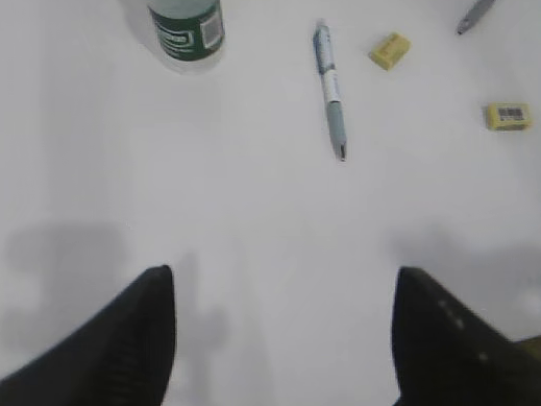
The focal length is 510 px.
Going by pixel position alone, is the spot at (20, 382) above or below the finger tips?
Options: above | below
below
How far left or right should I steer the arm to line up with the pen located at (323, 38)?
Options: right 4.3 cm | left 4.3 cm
right 4.3 cm
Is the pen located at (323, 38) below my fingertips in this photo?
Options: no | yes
no
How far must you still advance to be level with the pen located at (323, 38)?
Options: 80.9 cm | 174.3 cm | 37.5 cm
37.5 cm
